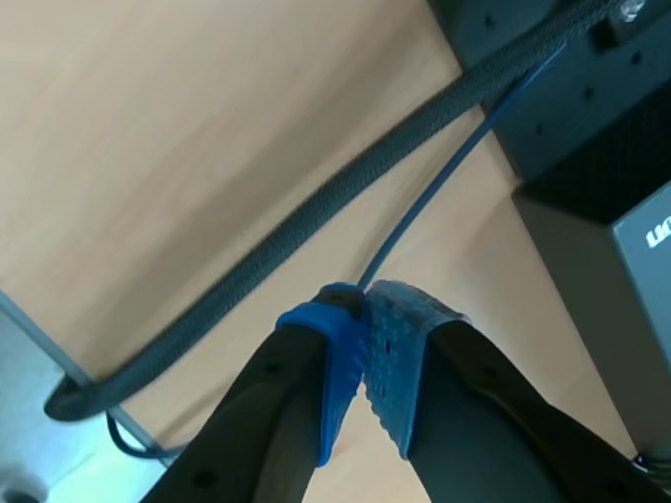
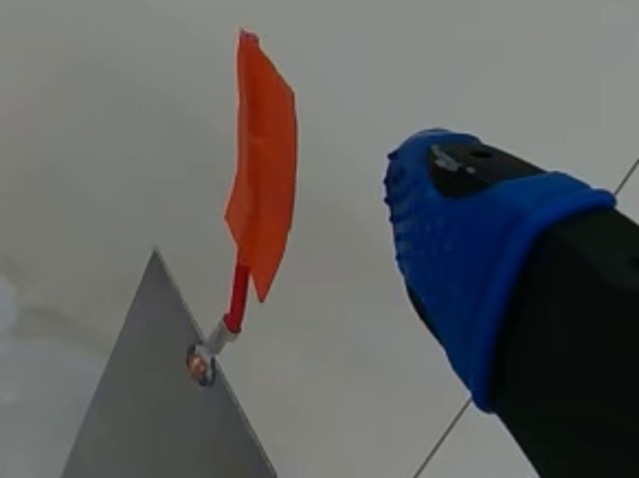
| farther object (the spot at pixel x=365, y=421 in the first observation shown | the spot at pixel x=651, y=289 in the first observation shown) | the spot at pixel x=365, y=421 in the first observation shown |
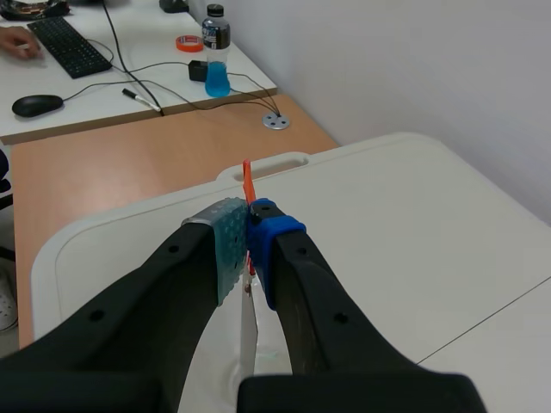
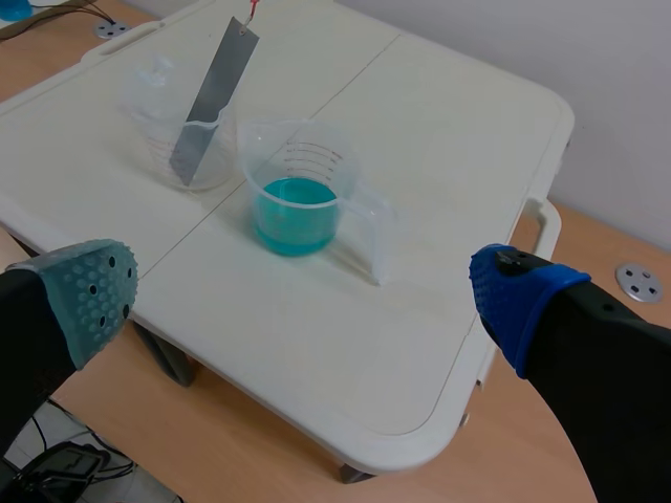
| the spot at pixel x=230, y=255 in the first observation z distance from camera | 28 centimeters |
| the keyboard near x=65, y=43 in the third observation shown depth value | 101 centimeters |
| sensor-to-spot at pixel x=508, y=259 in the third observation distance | 39 centimeters |
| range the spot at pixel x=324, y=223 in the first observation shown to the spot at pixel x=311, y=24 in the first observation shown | 9 centimeters |
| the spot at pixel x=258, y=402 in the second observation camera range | 28 centimeters |
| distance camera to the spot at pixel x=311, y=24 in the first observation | 26 centimeters |
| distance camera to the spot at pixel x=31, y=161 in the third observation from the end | 31 centimeters |
